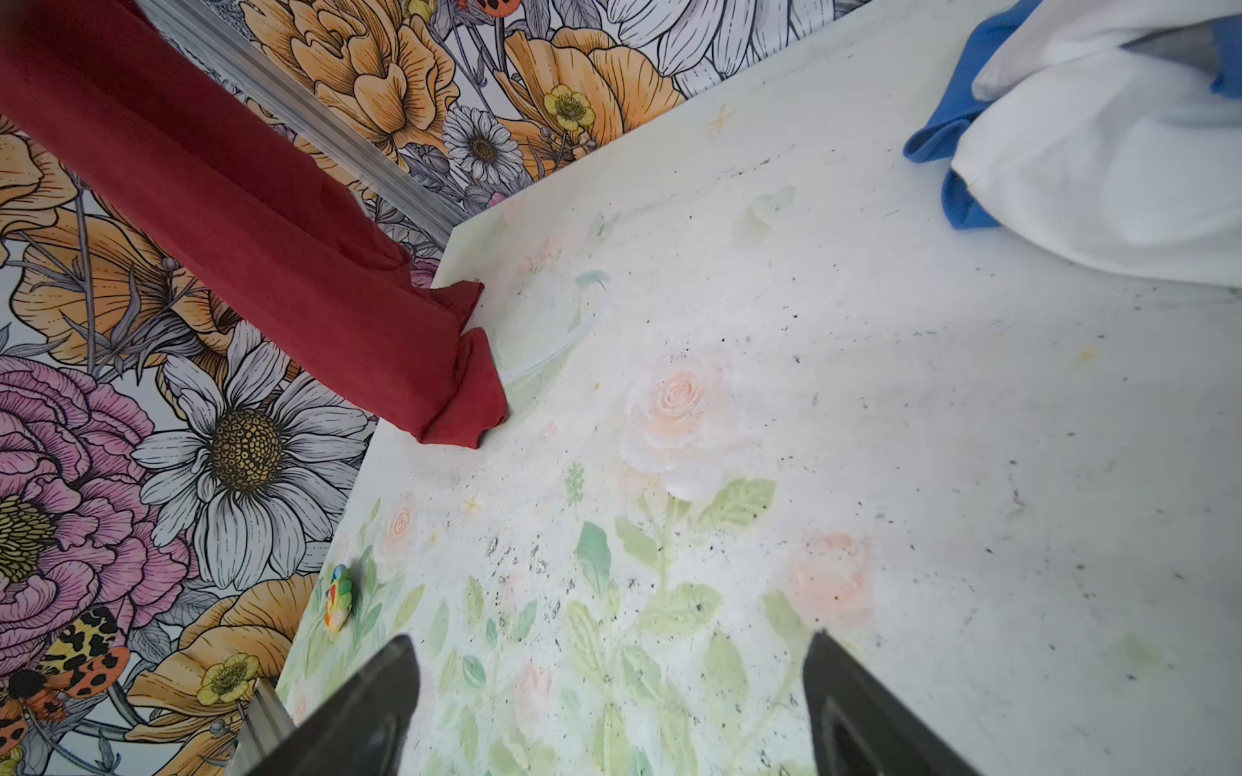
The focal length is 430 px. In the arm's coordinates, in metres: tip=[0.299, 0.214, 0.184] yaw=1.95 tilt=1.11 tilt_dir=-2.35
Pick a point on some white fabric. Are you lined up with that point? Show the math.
White fabric: pixel (1101, 160)
Where the gripper would land if it went straight down: (825, 657)
Error right in the picture ≈ 0.167 m
Error up in the picture ≈ 0.184 m
Picture right, in the arm's axes = (cos(yaw), sin(yaw)) = (cos(1.95), sin(1.95)) = (-0.370, 0.929)
Picture up, in the arm's axes = (-sin(yaw), cos(yaw)) = (-0.929, -0.370)
Move = error right * picture right + error up * picture up = 0.167 * (-0.370, 0.929) + 0.184 * (-0.929, -0.370) = (-0.233, 0.087) m
Target = tip + move = (0.299, 0.214) + (-0.233, 0.087) = (0.066, 0.301) m
Length of the move = sqrt((-0.233)^2 + 0.087^2) = 0.249 m
Lined up (within 0.02 m)? 0.249 >= 0.02, so no
